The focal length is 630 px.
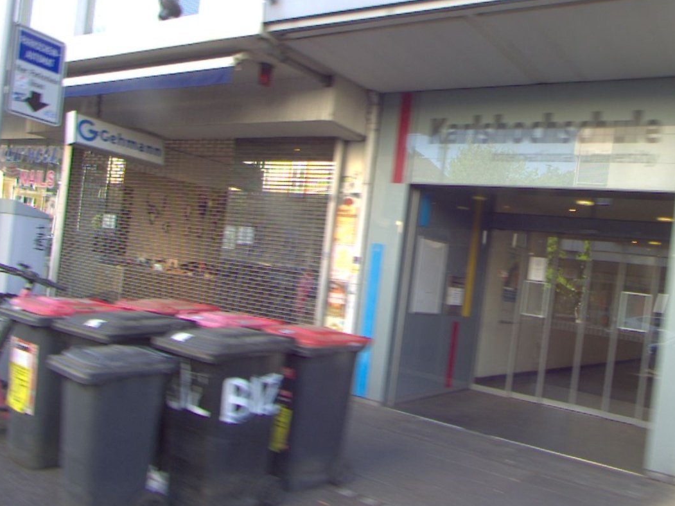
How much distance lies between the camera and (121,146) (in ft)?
29.5

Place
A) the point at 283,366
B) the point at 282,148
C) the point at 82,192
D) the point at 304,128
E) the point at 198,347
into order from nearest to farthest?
the point at 198,347
the point at 283,366
the point at 304,128
the point at 282,148
the point at 82,192

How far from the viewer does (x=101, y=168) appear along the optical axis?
1170cm

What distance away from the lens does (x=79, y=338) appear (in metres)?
4.03

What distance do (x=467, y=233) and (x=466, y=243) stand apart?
0.14 metres

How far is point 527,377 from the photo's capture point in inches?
417

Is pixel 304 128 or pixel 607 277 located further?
pixel 607 277

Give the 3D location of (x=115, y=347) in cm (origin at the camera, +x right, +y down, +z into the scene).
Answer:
(-120, 51, 367)

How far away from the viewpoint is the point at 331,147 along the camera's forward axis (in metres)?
7.74

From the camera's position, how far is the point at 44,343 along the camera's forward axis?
431 cm

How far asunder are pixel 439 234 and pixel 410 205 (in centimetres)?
69

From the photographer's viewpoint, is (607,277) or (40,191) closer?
(40,191)

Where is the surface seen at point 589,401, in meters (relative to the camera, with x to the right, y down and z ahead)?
(3.65, 2.07, 8.68)

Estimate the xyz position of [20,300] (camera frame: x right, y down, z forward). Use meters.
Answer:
(-2.30, 0.35, 5.05)

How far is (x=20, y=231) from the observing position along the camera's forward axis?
19.2ft

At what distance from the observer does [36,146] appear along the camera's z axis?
13382mm

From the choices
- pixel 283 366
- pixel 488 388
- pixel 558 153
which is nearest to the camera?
pixel 283 366

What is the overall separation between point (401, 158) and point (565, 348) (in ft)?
22.4

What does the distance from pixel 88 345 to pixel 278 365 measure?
3.73 feet

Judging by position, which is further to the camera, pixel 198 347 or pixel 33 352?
pixel 33 352

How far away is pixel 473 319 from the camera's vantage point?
8.54 m

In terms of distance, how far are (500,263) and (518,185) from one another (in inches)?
137

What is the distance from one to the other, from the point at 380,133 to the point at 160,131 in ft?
11.2
